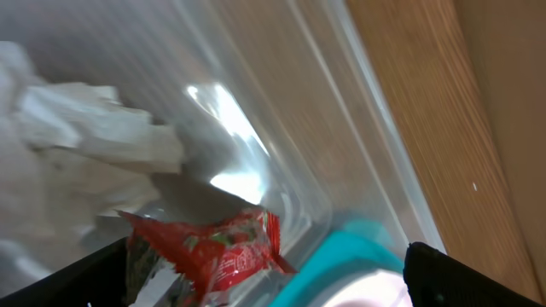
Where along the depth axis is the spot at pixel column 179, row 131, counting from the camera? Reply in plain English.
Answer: The depth is 0.170m.
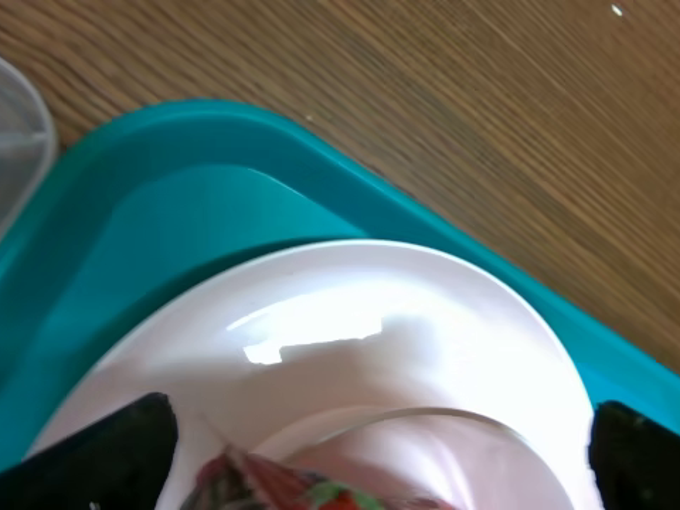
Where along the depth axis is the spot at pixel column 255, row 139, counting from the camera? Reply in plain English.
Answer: The depth is 0.140m.
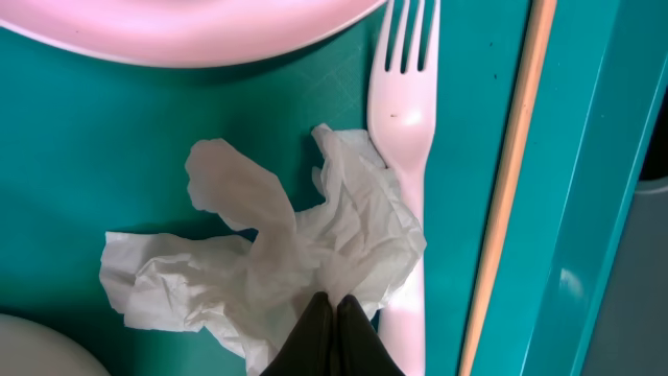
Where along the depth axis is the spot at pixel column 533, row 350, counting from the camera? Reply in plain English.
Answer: The depth is 0.160m.
